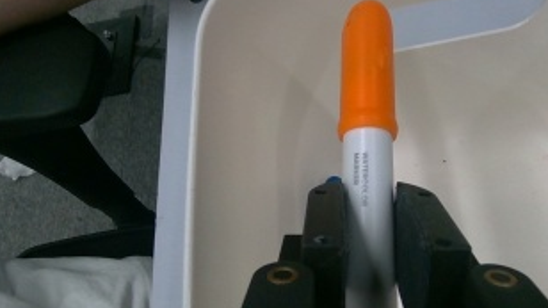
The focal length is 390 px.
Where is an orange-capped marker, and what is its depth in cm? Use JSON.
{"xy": [369, 38], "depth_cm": 12.7}
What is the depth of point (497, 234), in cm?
22.3
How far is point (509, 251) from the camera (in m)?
0.218
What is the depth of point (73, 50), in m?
0.291
